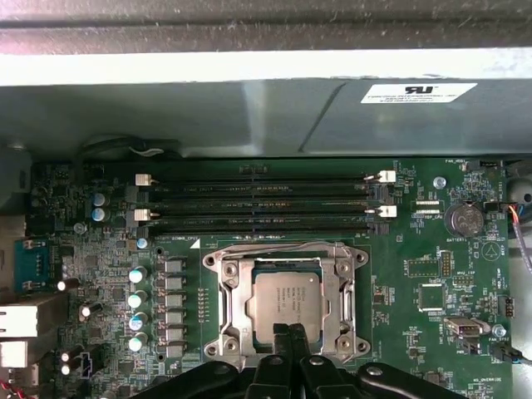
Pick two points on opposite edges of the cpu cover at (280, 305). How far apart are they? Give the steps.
Real size: about 8.4 cm
Edges: (218, 306), (355, 304)
Size in pixels = sqrt((355 - 218)^2 + (306 - 304)^2) = 137 px
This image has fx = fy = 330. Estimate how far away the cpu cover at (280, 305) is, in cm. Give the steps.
Depth = focal length * real size / size in pixels = 330 * 8.4 / 137 = 20.2 cm
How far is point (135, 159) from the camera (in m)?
0.204
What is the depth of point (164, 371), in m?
0.204
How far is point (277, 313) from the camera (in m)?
0.198
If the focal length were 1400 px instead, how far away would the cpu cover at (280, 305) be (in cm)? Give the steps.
Depth = focal length * real size / size in pixels = 1400 * 8.4 / 137 = 85.8 cm
